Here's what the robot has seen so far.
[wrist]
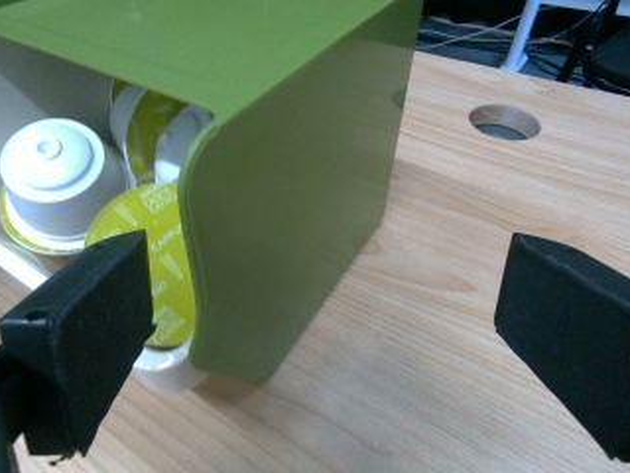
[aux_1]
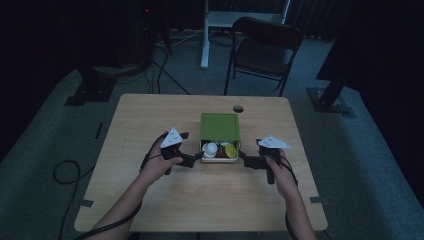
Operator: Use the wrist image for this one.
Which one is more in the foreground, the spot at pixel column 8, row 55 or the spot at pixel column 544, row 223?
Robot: the spot at pixel column 8, row 55
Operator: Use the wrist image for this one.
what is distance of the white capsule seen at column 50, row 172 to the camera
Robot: about 146 mm
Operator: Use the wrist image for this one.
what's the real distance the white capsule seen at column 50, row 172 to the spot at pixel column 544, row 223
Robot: about 250 mm
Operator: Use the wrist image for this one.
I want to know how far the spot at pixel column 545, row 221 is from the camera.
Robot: about 255 mm
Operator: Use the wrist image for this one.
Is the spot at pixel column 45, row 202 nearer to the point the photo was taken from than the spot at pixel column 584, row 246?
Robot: yes
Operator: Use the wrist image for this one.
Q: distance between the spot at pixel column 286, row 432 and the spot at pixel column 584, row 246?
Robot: about 186 mm
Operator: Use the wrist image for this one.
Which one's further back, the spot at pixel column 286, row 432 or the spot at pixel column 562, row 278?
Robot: the spot at pixel column 286, row 432
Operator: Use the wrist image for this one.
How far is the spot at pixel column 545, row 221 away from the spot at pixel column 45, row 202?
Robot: about 253 mm
